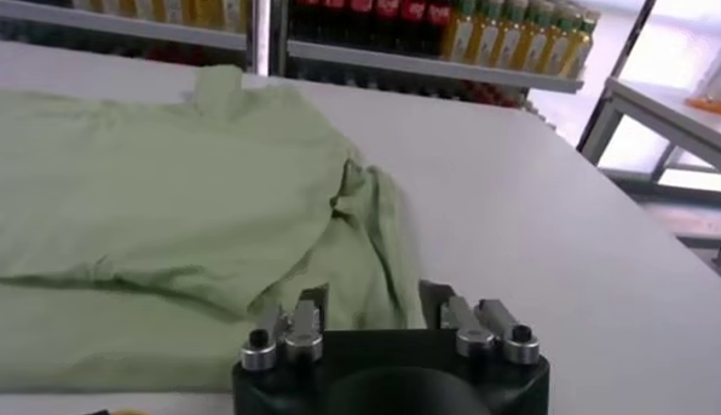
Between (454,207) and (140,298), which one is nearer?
(140,298)

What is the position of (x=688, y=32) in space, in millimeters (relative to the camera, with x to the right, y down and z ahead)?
(1481, -791, 1770)

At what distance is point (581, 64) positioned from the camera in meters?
1.179

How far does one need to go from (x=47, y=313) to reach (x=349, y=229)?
7.72 inches

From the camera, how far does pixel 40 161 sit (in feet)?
1.122

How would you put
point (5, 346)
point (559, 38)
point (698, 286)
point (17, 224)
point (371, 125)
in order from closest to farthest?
point (5, 346) < point (17, 224) < point (698, 286) < point (371, 125) < point (559, 38)

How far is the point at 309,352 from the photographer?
152mm

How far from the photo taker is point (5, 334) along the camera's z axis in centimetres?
21.9

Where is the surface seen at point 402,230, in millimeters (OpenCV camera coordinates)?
(36, 20, 349)

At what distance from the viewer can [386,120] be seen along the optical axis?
0.545m

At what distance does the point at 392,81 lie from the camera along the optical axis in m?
1.365

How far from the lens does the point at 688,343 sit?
0.944ft

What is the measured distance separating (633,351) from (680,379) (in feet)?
0.096

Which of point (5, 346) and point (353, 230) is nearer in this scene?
point (5, 346)

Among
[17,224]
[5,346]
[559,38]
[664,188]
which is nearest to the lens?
[5,346]

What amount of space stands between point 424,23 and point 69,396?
111.8 cm

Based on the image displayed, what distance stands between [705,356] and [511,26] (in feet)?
3.413

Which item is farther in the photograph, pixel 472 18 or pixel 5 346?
pixel 472 18

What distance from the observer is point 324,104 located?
21.80 inches

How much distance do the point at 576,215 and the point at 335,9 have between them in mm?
879

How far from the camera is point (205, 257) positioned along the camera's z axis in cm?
27.3

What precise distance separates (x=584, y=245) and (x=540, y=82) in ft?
3.113

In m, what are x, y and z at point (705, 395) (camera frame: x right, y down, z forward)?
(0.222, 0.121, 0.252)
